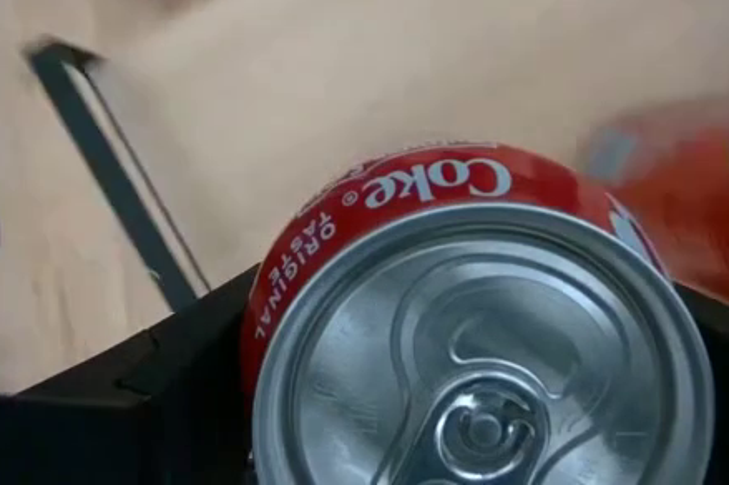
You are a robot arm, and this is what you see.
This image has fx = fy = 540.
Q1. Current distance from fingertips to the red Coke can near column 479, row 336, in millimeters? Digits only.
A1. 40

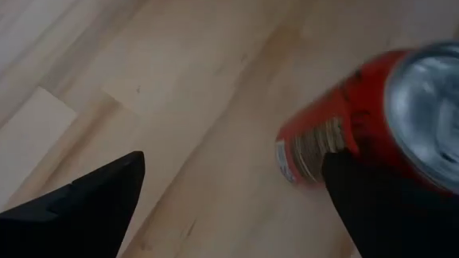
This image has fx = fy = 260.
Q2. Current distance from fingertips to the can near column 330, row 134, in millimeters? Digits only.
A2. 43

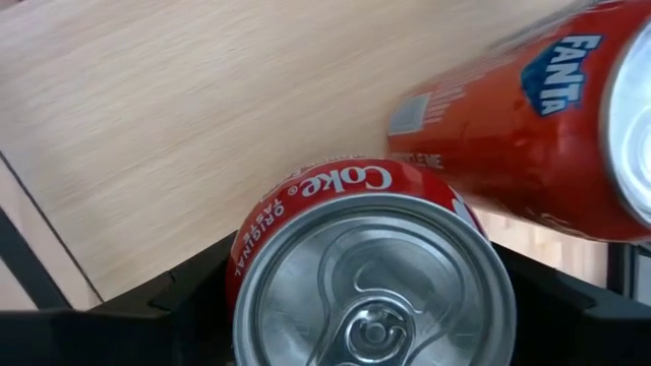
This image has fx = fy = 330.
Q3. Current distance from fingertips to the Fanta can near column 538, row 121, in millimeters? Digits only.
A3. 62

